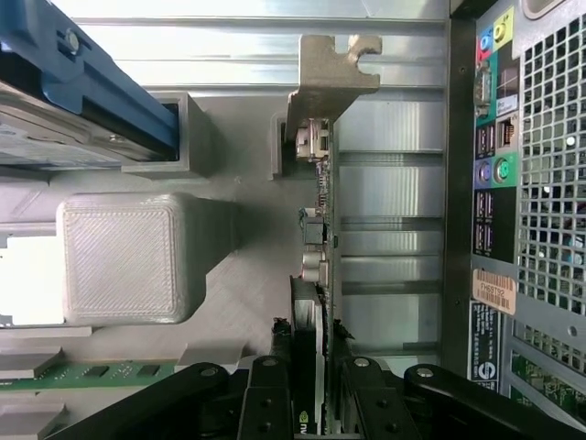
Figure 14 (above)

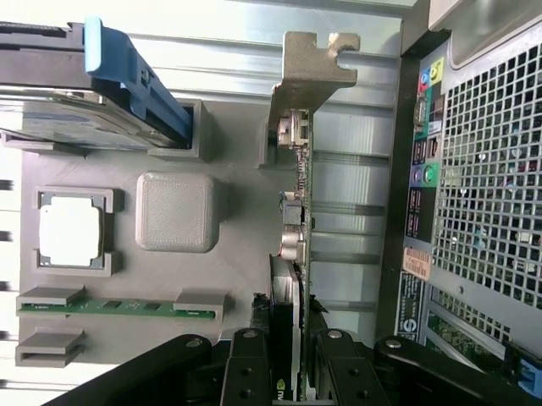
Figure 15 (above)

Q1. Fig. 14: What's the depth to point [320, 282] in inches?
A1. 5.6 in

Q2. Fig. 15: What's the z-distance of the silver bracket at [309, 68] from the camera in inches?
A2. 4.0 in

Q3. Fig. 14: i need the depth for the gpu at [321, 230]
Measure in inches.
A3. 5.6 in

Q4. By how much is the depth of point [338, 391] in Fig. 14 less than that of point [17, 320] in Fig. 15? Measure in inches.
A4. 5.8 in

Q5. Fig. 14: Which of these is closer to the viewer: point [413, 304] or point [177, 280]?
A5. Point [177, 280]

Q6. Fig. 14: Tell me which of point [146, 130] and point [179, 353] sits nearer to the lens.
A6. Point [146, 130]

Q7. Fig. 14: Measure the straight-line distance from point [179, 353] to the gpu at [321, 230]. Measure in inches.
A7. 5.3 in

